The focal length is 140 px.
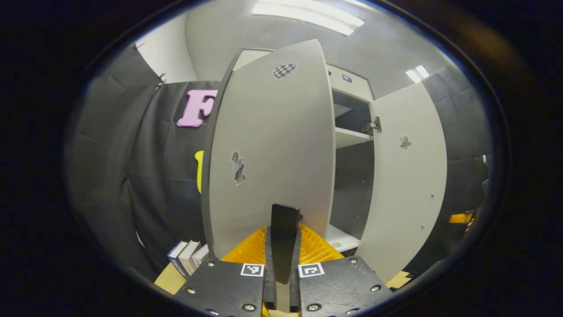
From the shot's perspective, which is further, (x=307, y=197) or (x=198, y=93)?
(x=198, y=93)

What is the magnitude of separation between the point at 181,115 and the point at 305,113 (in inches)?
32.27

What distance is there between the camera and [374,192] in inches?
14.33

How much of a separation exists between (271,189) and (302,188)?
0.035 meters

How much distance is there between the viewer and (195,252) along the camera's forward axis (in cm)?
14.6

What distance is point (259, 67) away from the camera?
6.65 inches

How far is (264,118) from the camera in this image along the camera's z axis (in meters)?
0.158

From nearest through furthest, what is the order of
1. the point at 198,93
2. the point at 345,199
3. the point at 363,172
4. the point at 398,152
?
the point at 398,152, the point at 363,172, the point at 345,199, the point at 198,93

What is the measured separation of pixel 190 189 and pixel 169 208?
0.187 m

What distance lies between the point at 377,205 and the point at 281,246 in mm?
387

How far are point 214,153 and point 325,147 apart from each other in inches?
5.38

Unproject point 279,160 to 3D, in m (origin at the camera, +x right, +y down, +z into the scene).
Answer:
(-0.001, 0.000, 0.146)

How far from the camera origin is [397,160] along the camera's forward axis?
0.290m

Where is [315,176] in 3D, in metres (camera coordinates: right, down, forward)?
(0.032, 0.017, 0.127)

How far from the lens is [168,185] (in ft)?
1.818

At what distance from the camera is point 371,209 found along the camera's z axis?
0.361 m

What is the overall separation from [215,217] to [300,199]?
11.7cm

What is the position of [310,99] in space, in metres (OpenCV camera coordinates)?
(0.032, -0.075, 0.135)

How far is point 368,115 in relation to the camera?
1.350ft

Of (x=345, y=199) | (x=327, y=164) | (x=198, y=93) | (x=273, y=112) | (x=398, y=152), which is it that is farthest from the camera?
(x=198, y=93)

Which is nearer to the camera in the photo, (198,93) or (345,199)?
(345,199)

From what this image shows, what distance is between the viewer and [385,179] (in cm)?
32.8

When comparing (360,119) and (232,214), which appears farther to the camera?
(360,119)
